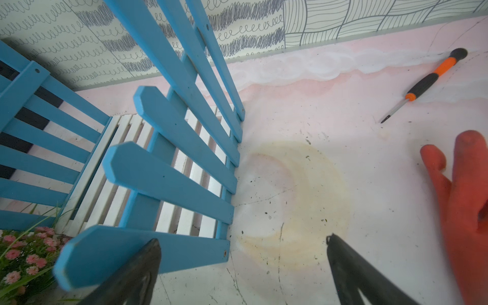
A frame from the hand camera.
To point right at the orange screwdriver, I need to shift two hundred twenty-six millimetres to the right and fifty-seven millimetres up.
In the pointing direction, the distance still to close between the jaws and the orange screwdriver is one hundred sixty-eight millimetres.
